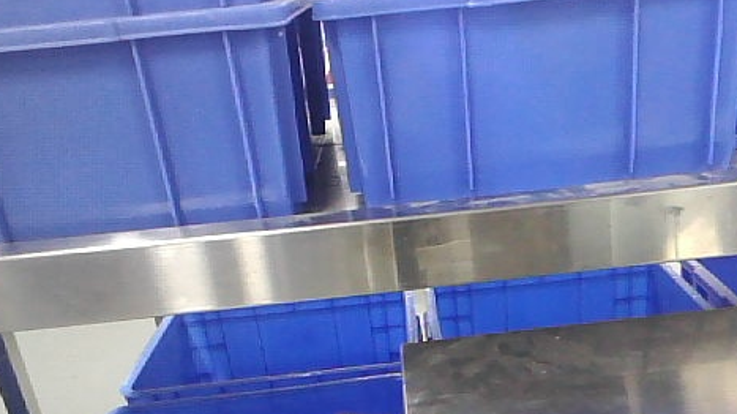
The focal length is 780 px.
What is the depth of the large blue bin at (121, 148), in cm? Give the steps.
Actual size: about 16.5 cm
Edge pixels: (115, 17), (126, 229)
Apparent size = sqrt((126 - 115)^2 + (229 - 17)^2) = 212 px
Distance from the camera = focal length * actual size / apparent size = 780 * 16.5 / 212 = 60.7 cm
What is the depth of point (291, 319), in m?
1.480
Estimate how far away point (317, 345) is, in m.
1.506
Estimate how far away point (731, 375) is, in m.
0.537
